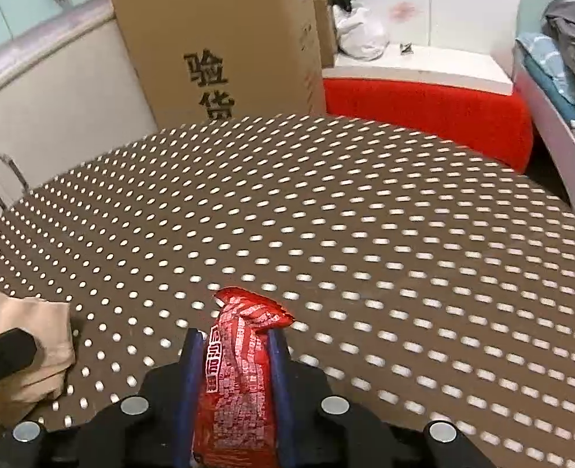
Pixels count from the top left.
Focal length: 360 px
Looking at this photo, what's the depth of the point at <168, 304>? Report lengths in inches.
6.5 in
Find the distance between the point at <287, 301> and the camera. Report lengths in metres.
0.154 m
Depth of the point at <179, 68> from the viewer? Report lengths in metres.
0.816 m
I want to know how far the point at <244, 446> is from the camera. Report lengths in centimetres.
8.6 cm
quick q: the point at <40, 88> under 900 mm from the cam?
yes
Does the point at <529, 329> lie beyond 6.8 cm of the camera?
yes
